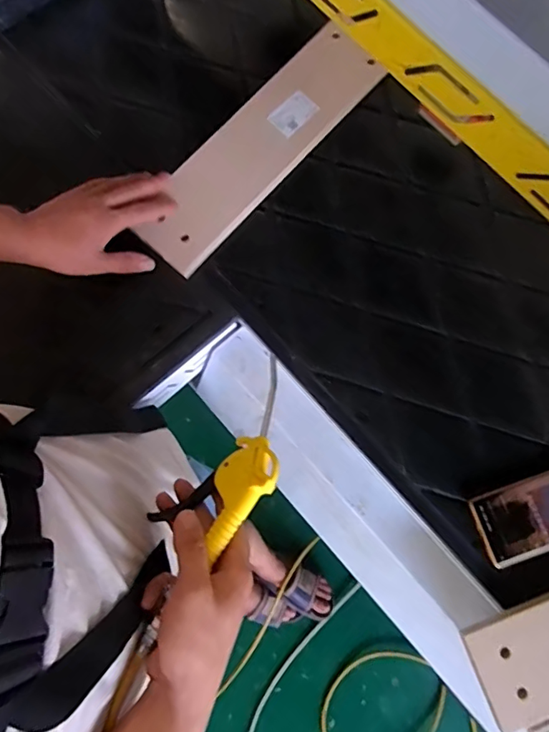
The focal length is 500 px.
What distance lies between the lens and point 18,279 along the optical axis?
57.5 cm

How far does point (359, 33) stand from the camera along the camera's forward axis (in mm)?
395

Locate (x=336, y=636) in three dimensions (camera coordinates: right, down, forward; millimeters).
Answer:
(163, 711, 1307)

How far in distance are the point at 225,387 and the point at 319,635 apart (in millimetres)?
936

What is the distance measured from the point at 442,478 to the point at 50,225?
51.7cm

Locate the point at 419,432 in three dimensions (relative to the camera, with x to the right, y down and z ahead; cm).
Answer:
(16.9, 7.8, 58.1)

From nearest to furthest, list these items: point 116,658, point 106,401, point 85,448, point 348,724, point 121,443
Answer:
1. point 116,658
2. point 85,448
3. point 121,443
4. point 106,401
5. point 348,724

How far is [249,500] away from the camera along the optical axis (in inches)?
16.16

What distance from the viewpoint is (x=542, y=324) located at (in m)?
0.607

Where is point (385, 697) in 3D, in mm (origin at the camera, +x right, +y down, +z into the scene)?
(286, 856, 1286)

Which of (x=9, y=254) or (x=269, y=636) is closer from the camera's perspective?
(x=9, y=254)

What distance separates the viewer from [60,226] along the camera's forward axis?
21.43 inches

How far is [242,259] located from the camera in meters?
0.611

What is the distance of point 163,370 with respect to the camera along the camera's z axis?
0.588 m

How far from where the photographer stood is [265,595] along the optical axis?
4.189 ft

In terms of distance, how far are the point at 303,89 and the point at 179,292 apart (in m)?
0.311

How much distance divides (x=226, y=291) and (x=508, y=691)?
52.3 centimetres

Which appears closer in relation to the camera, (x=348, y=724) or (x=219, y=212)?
(x=219, y=212)

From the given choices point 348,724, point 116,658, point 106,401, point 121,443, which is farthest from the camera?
point 348,724

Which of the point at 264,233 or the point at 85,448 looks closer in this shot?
the point at 85,448

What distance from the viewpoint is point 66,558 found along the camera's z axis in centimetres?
32.4

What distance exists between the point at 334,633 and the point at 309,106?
1236mm

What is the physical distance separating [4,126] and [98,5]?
21.7 centimetres
